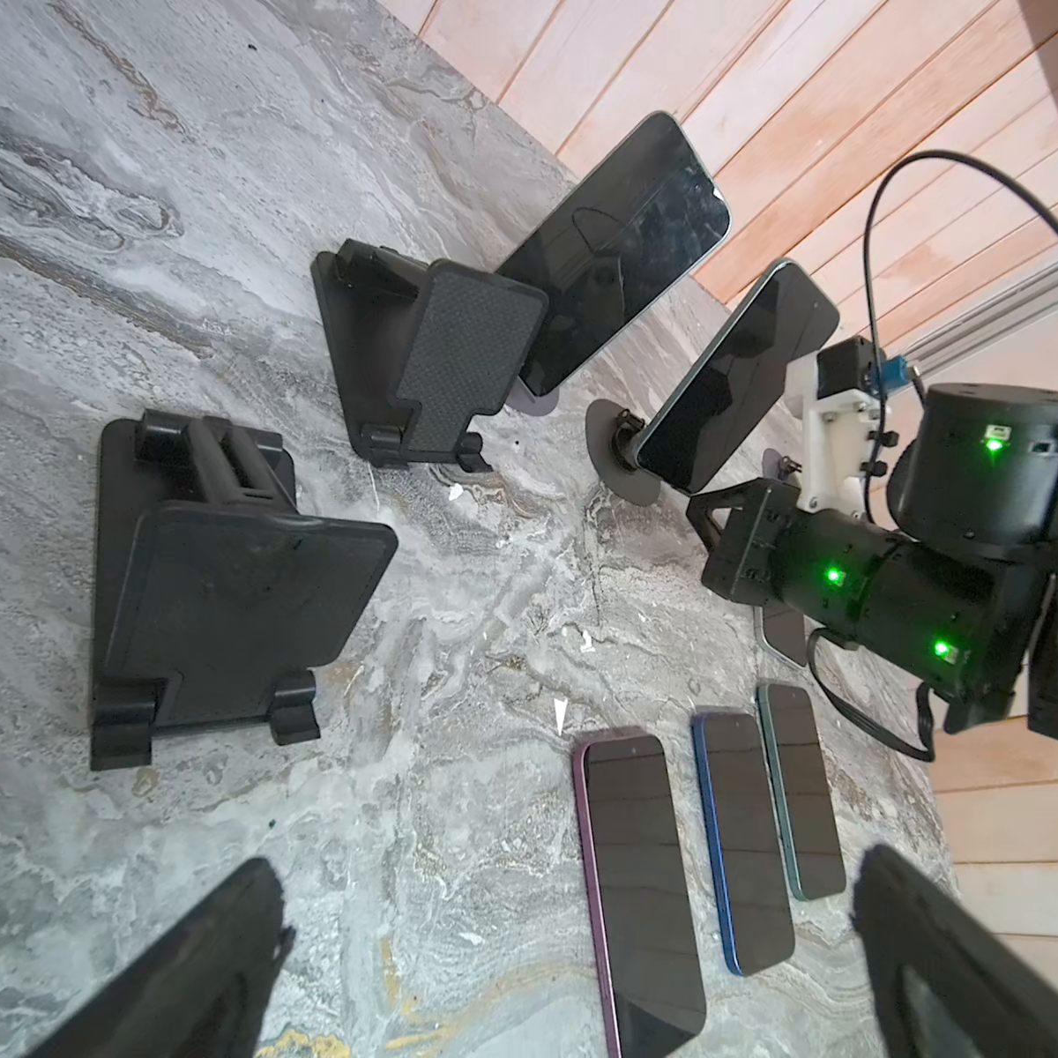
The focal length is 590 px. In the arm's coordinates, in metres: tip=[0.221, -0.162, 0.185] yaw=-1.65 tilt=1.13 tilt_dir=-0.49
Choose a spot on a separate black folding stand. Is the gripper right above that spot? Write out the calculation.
Separate black folding stand: pixel (234, 585)
Where the gripper would land: (236, 901)
Offset right in the picture ≈ -0.041 m
Offset up in the picture ≈ 0.073 m
Picture right, in the arm's axes = (cos(yaw), sin(yaw)) = (cos(-1.65), sin(-1.65)) = (-0.079, -0.997)
Picture up, in the arm's axes = (-sin(yaw), cos(yaw)) = (0.997, -0.079)
Move = offset right × picture right + offset up × picture up = -0.041 × (-0.079, -0.997) + 0.073 × (0.997, -0.079) = (0.076, 0.035) m
New position = tip + move = (0.221, -0.162) + (0.076, 0.035) = (0.297, -0.127) m
Length of the move = √(0.076² + 0.035²) = 0.084 m
Lined up (within 0.02 m)? 0.084 ≥ 0.02, so no
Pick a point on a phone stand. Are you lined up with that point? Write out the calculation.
Phone stand: pixel (610, 424)
Where the gripper would land: (236, 901)
Offset right in the picture ≈ 0.194 m
Offset up in the picture ≈ 0.303 m
Picture right, in the arm's axes = (cos(yaw), sin(yaw)) = (cos(-1.65), sin(-1.65)) = (-0.079, -0.997)
Picture up, in the arm's axes = (-sin(yaw), cos(yaw)) = (0.997, -0.079)
Move = offset right × picture right + offset up × picture up = 0.194 × (-0.079, -0.997) + 0.303 × (0.997, -0.079) = (0.287, -0.217) m
New position = tip + move = (0.221, -0.162) + (0.287, -0.217) = (0.508, -0.379) m
Length of the move = √(0.287² + (-0.217)²) = 0.360 m
Lined up (within 0.02 m)? 0.360 ≥ 0.02, so no
